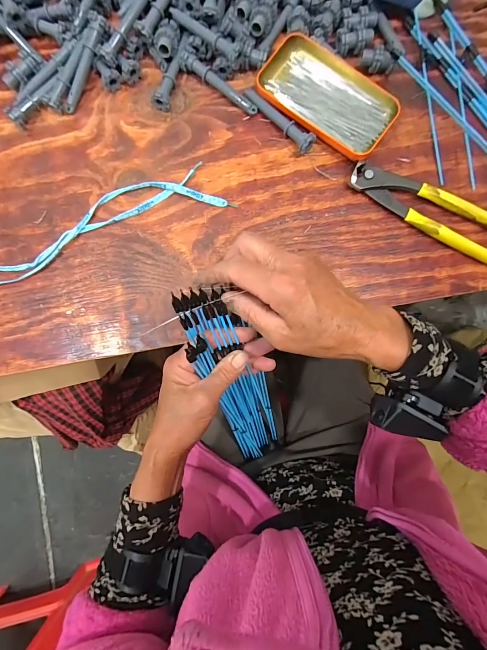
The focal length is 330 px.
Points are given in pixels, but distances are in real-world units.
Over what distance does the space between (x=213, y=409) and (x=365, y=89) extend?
0.377 m

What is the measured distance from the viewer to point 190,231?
0.358 metres

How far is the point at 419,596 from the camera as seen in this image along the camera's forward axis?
0.692 ft

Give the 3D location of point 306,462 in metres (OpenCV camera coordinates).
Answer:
(0.091, 0.197, 0.475)

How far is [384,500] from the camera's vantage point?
0.389m

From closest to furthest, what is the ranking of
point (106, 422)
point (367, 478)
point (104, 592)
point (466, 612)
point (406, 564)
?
1. point (466, 612)
2. point (406, 564)
3. point (104, 592)
4. point (367, 478)
5. point (106, 422)

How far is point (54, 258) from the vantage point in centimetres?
35.3

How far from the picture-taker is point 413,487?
16.68 inches

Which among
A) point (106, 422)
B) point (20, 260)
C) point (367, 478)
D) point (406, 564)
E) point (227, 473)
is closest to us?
point (406, 564)

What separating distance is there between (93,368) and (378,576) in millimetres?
500

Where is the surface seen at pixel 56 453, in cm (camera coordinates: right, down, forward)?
(-62.3, 42.9, 110.6)

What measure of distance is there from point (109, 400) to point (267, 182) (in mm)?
594

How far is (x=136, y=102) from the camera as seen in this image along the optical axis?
0.373m

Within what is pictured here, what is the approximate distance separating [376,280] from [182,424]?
247 mm

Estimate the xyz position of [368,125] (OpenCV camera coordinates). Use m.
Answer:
(0.136, -0.217, 0.362)

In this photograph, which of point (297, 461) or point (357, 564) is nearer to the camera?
point (357, 564)

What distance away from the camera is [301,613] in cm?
21.3

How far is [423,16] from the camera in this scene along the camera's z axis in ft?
1.261

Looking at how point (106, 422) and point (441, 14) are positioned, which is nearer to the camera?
point (441, 14)

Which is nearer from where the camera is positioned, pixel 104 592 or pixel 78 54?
pixel 104 592

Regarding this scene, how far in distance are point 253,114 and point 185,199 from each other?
12.2 centimetres

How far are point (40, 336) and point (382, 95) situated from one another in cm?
44.5

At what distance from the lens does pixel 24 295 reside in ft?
1.161
